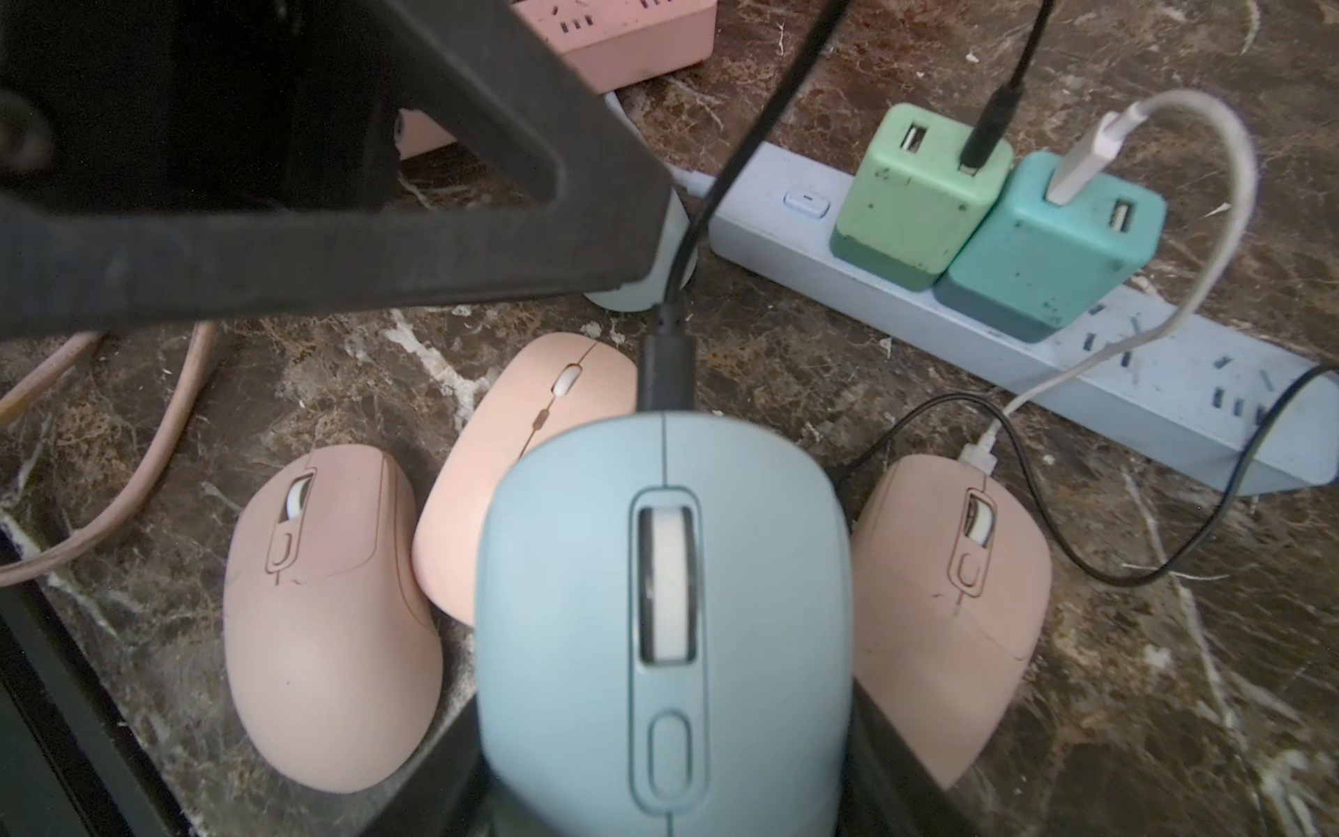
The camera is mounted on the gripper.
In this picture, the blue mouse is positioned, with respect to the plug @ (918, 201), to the left.
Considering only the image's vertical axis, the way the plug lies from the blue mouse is up.
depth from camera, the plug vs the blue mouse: farther
